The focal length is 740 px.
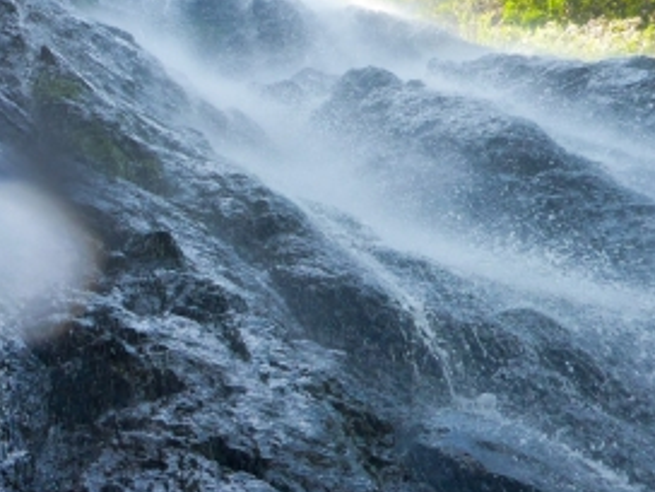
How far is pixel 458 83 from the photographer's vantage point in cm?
1842

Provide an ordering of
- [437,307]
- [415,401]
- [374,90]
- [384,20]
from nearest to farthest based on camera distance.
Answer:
[415,401]
[437,307]
[374,90]
[384,20]

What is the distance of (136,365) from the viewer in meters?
5.00

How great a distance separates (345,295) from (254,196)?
5.76 feet

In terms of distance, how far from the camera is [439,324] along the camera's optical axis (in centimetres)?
683

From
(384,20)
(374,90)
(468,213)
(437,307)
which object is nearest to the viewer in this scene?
(437,307)

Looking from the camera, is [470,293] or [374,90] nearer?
[470,293]

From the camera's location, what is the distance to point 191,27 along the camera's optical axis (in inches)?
946

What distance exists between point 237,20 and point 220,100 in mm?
7513

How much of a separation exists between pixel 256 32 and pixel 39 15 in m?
13.2

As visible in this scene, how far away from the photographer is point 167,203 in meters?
7.37

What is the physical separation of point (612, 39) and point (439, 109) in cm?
1217

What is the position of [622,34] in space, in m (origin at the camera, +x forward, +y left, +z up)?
(22.02, -9.06, 6.46)

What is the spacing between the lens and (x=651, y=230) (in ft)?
29.8

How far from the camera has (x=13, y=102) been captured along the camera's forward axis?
762cm

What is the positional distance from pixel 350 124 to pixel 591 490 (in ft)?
33.5

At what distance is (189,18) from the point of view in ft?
79.9

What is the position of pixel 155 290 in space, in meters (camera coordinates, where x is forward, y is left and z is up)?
(5.83, 1.29, -0.34)

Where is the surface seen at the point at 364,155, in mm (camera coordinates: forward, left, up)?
(13142, -702, 1598)

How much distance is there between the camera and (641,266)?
28.5 feet

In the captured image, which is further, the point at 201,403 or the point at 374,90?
the point at 374,90

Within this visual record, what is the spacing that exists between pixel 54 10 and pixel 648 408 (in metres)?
10.5

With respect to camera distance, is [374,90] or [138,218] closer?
[138,218]
